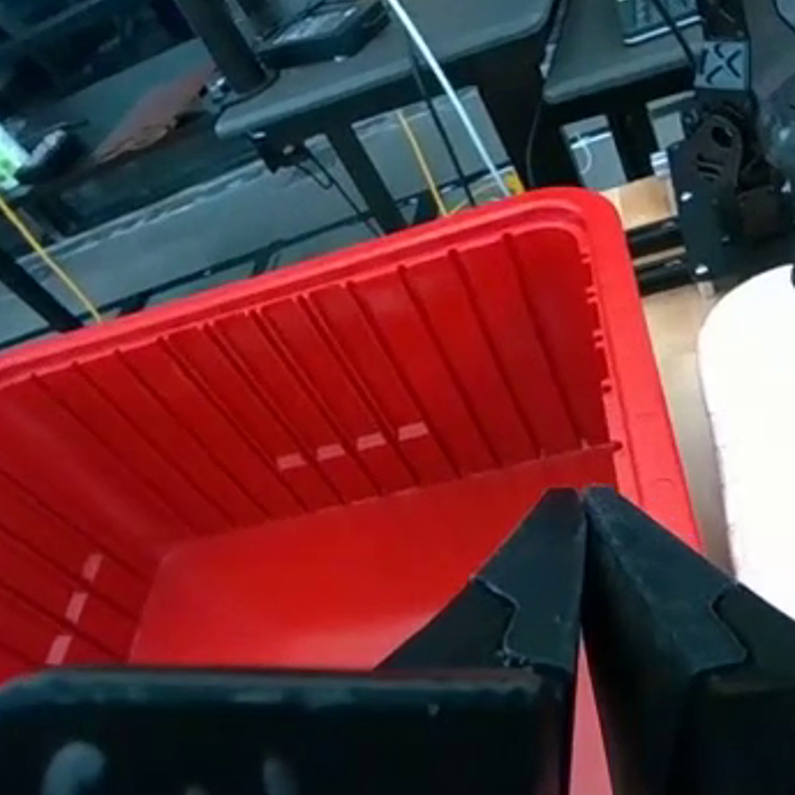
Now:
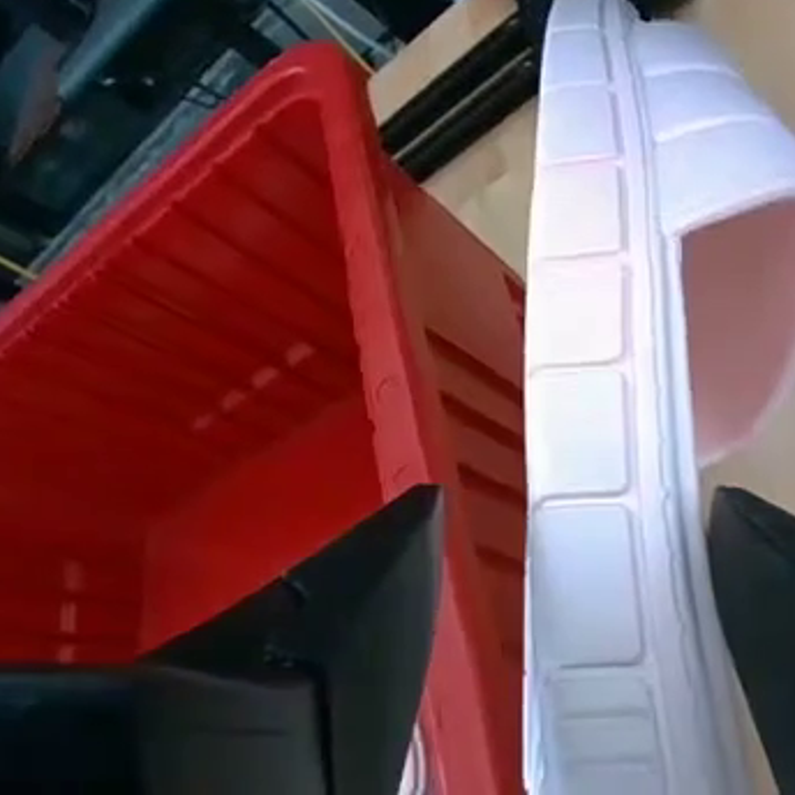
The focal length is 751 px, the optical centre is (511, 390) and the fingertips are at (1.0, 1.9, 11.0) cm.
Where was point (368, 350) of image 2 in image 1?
[642, 452]
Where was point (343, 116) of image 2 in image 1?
[616, 259]
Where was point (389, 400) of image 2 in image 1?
[664, 496]
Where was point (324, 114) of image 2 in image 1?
[590, 250]
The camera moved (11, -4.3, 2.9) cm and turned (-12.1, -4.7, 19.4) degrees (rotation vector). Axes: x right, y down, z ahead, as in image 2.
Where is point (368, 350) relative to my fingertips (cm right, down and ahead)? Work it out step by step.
In image 1: (642, 452)
Lens distortion: small
Corrected for the turn = (642, 452) rotated by (12.1, 4.7, -19.4) degrees = (694, 236)
Disparity in x = 694 - 368 = 326 px
Pixels from centre = 694 - 511 = 183 px
Depth = (focal length * move right - pixels from centre * move ahead) / disparity = (751 * 11 - 183 * 2.9) / 326 = (8261 - 530.7) / 326 = 7730.3 / 326 = 23.7 cm
Right of the camera = (x - centre x) * depth / focal length = (368 - 511) * 23.7 / 751 = -4.5 cm
Down from the camera = (y - centre y) * depth / focal length = (350 - 390) * 23.7 / 751 = -1.3 cm
Offset = (right, down, depth) - fingertips = (-4.5, -1.3, 23.7) - (1.0, 1.9, 11.0) = (-5.5, -3.2, 12.7) cm
Would the fingertips close on that exact spot? no
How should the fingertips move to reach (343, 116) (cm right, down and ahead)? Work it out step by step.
In image 1: (616, 259)
Lens distortion: small
Corrected for the turn = (616, 259) rotated by (12.1, 4.7, -19.4) degrees = (606, 45)
Disparity in x = 606 - 343 = 263 px
Pixels from centre = 606 - 511 = 95 px
Depth = (focal length * move right - pixels from centre * move ahead) / disparity = (751 * 11 - 95 * 2.9) / 263 = (8261 - 275.5) / 263 = 7985.5 / 263 = 30.4 cm
Right of the camera = (x - centre x) * depth / focal length = (343 - 511) * 30.4 / 751 = -6.8 cm
Down from the camera = (y - centre y) * depth / focal length = (116 - 390) * 30.4 / 751 = -11.1 cm
Offset = (right, down, depth) - fingertips = (-6.8, -11.1, 30.4) - (1.0, 1.9, 11.0) = (-7.8, -13.0, 19.4) cm
Would the fingertips close on that exact spot? no
